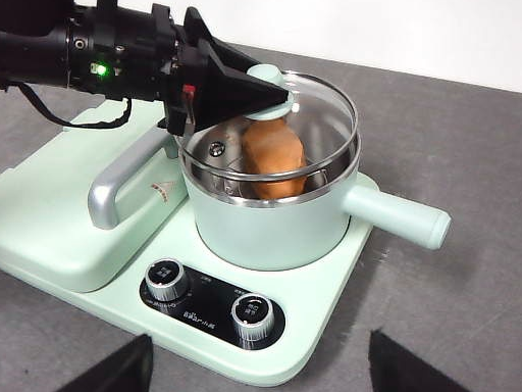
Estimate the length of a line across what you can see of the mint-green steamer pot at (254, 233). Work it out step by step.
Actual size ≈ 16.6 cm
Opposite edges: (299, 74), (324, 255)
Size in pixels = √((324 − 299)² + (255 − 74)²) = 183 px
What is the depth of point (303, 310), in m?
0.379
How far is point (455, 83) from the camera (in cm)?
69.4
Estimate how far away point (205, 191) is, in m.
0.365
